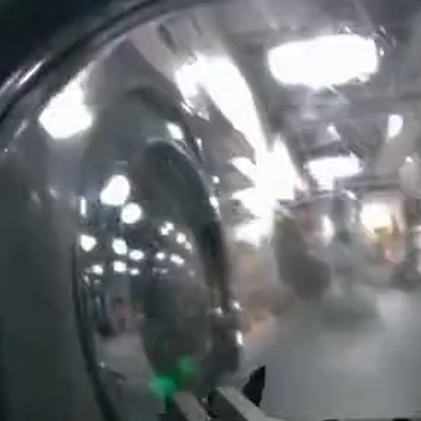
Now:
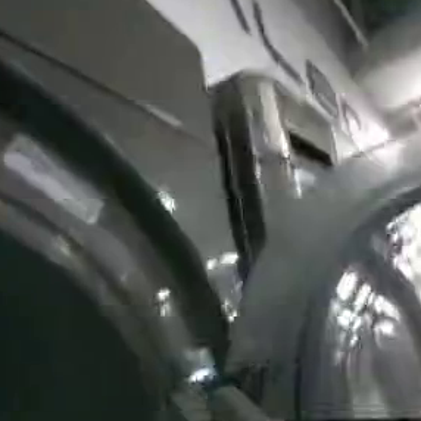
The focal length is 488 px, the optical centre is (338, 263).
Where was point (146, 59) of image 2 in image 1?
out of view
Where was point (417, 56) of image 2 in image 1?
out of view
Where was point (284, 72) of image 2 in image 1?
out of view
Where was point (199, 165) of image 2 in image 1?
out of view
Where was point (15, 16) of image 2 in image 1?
out of view
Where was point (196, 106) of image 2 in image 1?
out of view
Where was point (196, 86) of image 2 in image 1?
out of view
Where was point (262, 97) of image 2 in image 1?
out of view
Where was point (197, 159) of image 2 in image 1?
out of view
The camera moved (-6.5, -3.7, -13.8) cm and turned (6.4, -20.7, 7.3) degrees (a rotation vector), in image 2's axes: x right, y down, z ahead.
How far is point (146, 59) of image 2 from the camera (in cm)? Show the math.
Match in image 1: out of view, so can't triangulate
Depth ≈ 47.8 cm
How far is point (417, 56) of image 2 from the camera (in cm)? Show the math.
Match in image 1: out of view, so can't triangulate
Depth ≈ 519.8 cm
